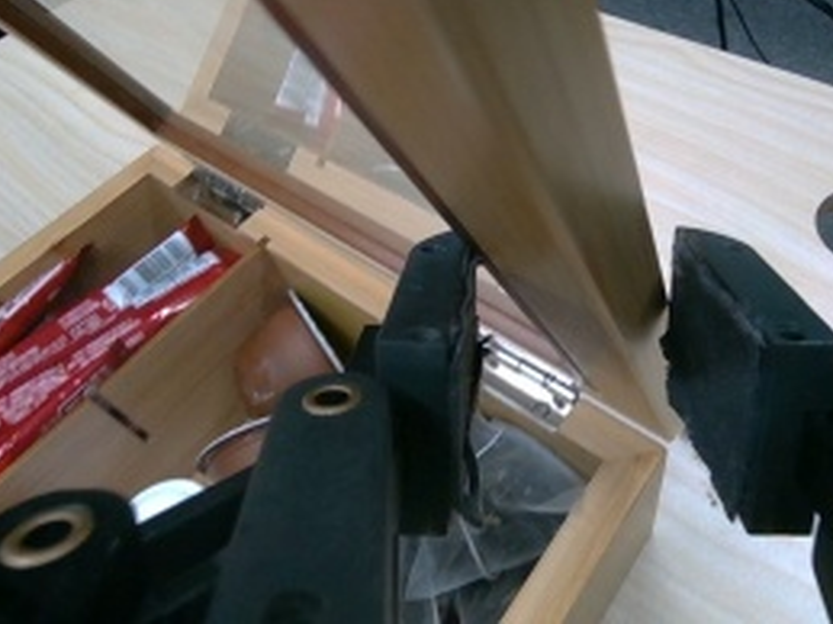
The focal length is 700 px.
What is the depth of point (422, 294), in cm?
8.2
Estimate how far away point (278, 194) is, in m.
0.254
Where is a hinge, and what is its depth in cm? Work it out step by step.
Position in the image: (522, 377)
Opposite edges: (507, 401), (536, 358)
Apparent size = sqrt((536 - 507)^2 + (401 - 358)^2) = 52 px
True size: about 1.5 cm
Depth = focal length * true size / apparent size = 700 * 1.5 / 52 = 20.2 cm
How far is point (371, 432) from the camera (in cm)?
6.3
